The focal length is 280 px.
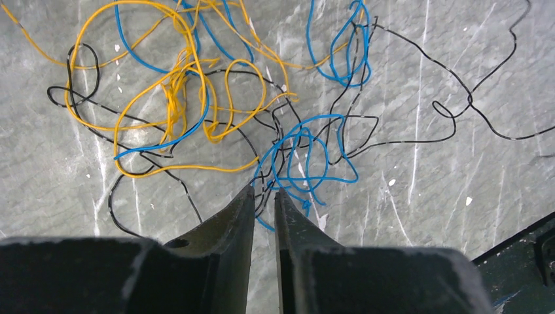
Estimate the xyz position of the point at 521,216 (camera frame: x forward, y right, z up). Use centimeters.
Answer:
(33.9, 29.7, -7.0)

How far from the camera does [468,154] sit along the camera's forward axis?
30.4 cm

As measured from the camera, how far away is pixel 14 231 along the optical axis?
19.8 centimetres

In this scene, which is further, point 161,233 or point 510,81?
point 510,81

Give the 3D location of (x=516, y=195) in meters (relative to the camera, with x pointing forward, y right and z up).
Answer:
(0.333, 0.285, -0.044)

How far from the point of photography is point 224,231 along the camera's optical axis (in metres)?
0.086

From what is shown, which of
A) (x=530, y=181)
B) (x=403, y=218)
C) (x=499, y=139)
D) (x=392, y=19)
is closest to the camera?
(x=392, y=19)

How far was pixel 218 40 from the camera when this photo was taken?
22.0cm

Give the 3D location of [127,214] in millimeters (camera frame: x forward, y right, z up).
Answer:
(217, -115, -43)

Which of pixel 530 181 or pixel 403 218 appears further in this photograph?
pixel 530 181

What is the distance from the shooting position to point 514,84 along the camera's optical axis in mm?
310

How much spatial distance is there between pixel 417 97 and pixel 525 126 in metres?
0.158

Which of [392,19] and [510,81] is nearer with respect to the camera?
[392,19]

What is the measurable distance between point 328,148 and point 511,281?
1.005 feet

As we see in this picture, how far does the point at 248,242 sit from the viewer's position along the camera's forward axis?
0.118m

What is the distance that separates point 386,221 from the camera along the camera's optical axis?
0.285 meters

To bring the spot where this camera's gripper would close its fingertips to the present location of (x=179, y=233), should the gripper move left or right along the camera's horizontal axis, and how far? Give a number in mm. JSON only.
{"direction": "left", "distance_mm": 74}

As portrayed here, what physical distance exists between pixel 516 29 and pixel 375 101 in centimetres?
19.0

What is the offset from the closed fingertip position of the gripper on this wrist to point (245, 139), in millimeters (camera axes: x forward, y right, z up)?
(83, -19, 33)

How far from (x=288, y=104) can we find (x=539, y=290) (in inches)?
16.17

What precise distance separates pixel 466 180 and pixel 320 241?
0.303m

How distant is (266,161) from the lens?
0.242 meters

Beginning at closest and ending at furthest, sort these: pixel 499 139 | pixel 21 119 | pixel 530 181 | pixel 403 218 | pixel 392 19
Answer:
pixel 21 119, pixel 392 19, pixel 403 218, pixel 499 139, pixel 530 181

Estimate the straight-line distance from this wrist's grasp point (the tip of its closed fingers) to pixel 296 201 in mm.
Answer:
110

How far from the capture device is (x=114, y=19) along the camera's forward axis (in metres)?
0.199

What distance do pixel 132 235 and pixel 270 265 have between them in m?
0.119

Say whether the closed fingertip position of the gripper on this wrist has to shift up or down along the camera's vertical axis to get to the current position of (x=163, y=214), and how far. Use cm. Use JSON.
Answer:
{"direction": "down", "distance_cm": 2.7}
